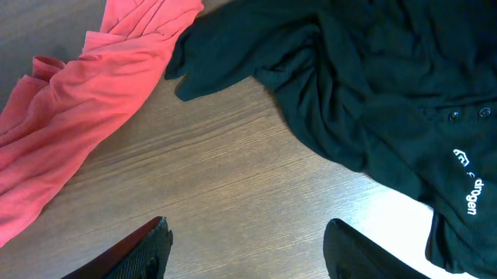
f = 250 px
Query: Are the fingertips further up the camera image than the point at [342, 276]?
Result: Yes.
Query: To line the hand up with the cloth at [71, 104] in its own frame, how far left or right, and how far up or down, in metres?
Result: It's 0.241 metres left and 0.027 metres down.
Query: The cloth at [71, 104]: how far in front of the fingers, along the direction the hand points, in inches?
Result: 10.2 inches along the approach axis.
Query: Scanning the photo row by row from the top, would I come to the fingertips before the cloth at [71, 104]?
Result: No.
